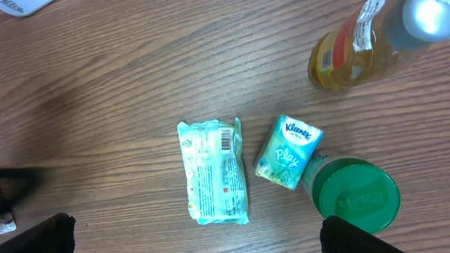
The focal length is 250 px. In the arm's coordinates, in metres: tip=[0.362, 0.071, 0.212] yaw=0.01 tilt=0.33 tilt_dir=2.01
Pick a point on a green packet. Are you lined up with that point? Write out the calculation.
Green packet: at (211, 138)
Going straight down, the gripper lands at: (227, 145)
Offset right in the image ≈ -0.020 m
Offset up in the image ≈ 0.006 m
Image right, in the arm's axes = (cos(yaw), sin(yaw)) = (cos(0.01), sin(0.01)) = (1.000, 0.010)
Image up, in the arm's axes = (-sin(yaw), cos(yaw)) = (-0.010, 1.000)
Move = offset right × image right + offset up × image up = -0.020 × (1.000, 0.010) + 0.006 × (-0.010, 1.000) = (-0.020, 0.006) m
Goal = tip + move = (0.362, 0.071) + (-0.020, 0.006) = (0.342, 0.077) m
Length of the move = √((-0.020)² + 0.006²) = 0.021 m
Lined up (within 0.02 m)? 0.021 ≥ 0.02, so no
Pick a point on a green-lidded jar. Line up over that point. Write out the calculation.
Green-lidded jar: at (352, 190)
Going straight down, the gripper lands at: (227, 145)
Offset right in the image ≈ 0.112 m
Offset up in the image ≈ -0.026 m
Image right, in the arm's axes = (cos(yaw), sin(yaw)) = (cos(0.01), sin(0.01)) = (1.000, 0.010)
Image up, in the arm's axes = (-sin(yaw), cos(yaw)) = (-0.010, 1.000)
Move = offset right × image right + offset up × image up = 0.112 × (1.000, 0.010) + (-0.026) × (-0.010, 1.000) = (0.112, -0.025) m
Goal = tip + move = (0.362, 0.071) + (0.112, -0.025) = (0.474, 0.046) m
Length of the move = √(0.112² + (-0.025)²) = 0.115 m
Already lined up (within 0.02 m)? 0.115 ≥ 0.02, so no
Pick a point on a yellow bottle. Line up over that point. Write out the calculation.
Yellow bottle: at (384, 37)
Going straight down, the gripper lands at: (227, 145)
Offset right in the image ≈ 0.097 m
Offset up in the image ≈ 0.088 m
Image right, in the arm's axes = (cos(yaw), sin(yaw)) = (cos(0.01), sin(0.01)) = (1.000, 0.010)
Image up, in the arm's axes = (-sin(yaw), cos(yaw)) = (-0.010, 1.000)
Move = offset right × image right + offset up × image up = 0.097 × (1.000, 0.010) + 0.088 × (-0.010, 1.000) = (0.096, 0.089) m
Goal = tip + move = (0.362, 0.071) + (0.096, 0.089) = (0.458, 0.160) m
Length of the move = √(0.096² + 0.089²) = 0.131 m
Already lined up (within 0.02 m)? 0.131 ≥ 0.02, so no
